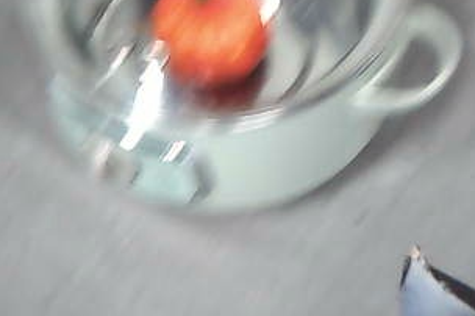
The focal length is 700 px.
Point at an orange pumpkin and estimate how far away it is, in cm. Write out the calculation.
Pixel: (210, 24)
Endpoints: (163, 41), (260, 17)
Apparent size = √((260 - 163)² + (41 - 17)²) = 100 px
True size ≈ 6.6 cm
Depth = focal length · true size / apparent size = 700 · 6.6 / 100 = 46.2 cm
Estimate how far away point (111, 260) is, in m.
0.50
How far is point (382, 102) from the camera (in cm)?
40.0
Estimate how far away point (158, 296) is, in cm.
48.0
